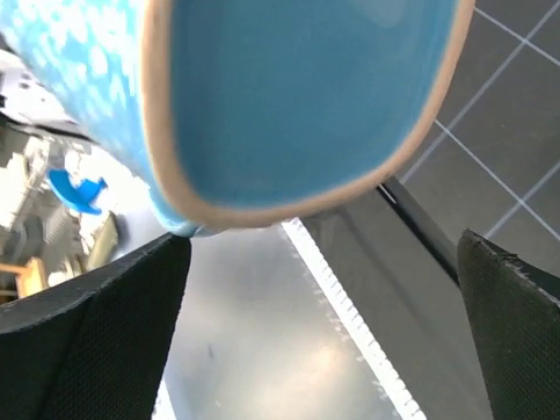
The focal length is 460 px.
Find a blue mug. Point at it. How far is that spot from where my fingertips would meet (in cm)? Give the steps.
Where the fingertips would meet: pixel (322, 239), depth ~ 14.9 cm
Blue mug: pixel (257, 57), depth ~ 5.5 cm
Ahead = object depth - fingertip depth = 5.5 - 14.9 = -9.4 cm
Right of the fingertips ~ -0.6 cm
Down from the fingertips ~ -3.3 cm
Distance = sqrt(ahead**2 + right**2 + down**2) = sqrt((-9.4)**2 + (-0.6)**2 + (-3.3)**2) = 10.0 cm
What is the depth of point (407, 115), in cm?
7.3
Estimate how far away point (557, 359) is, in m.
0.09
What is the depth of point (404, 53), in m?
0.07
